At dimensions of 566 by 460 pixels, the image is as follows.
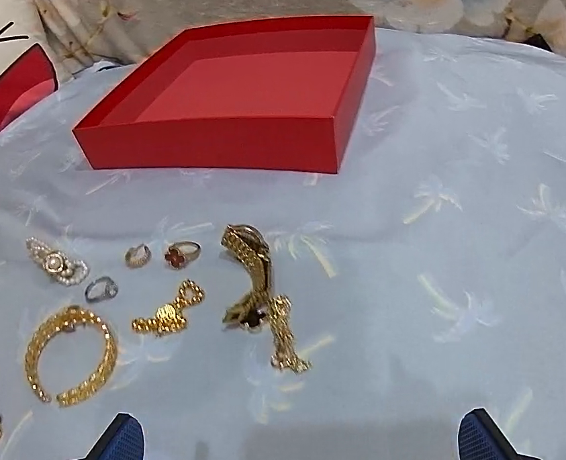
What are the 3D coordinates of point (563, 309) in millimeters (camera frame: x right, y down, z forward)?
(154, 37, 188)

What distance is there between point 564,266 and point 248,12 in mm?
537

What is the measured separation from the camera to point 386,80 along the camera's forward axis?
40.7 centimetres

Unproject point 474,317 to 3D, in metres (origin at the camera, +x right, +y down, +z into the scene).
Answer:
(0.098, 0.042, 0.194)

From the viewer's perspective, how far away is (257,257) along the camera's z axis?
233 millimetres

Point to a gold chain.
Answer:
(169, 315)

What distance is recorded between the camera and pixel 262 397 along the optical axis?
0.175m

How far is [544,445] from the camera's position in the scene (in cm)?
13.4

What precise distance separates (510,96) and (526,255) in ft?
0.745

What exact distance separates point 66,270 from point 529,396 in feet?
0.930

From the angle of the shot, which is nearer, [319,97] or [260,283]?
[260,283]

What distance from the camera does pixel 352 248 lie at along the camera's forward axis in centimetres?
24.2

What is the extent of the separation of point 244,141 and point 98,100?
1.060 ft

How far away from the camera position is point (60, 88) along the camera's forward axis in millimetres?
580

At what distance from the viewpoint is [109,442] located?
3.46 inches

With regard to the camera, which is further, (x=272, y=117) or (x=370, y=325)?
(x=272, y=117)

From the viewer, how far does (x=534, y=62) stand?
40.3 cm

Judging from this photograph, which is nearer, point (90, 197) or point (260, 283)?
point (260, 283)
